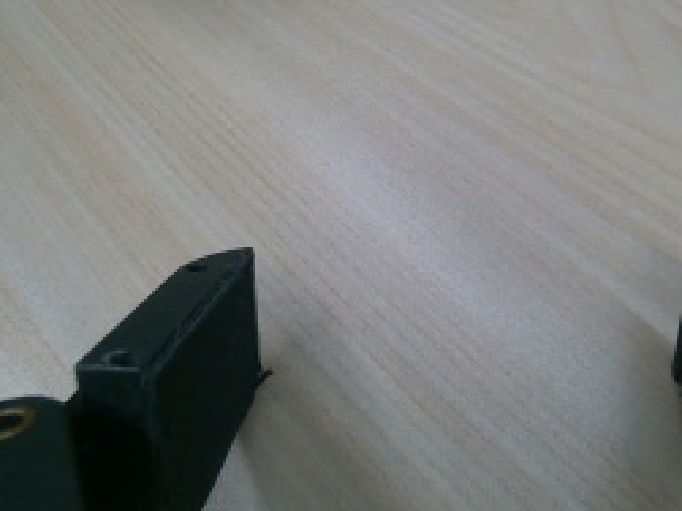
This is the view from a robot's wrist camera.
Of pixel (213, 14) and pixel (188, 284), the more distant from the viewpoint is pixel (213, 14).
